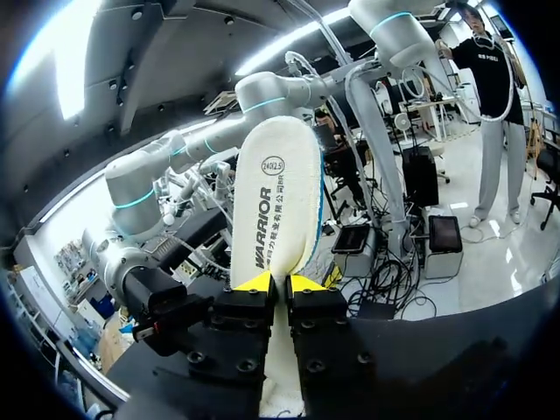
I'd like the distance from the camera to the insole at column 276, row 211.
0.112 m
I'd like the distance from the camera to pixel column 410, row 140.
2.825 m
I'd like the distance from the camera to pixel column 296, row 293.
0.086 m
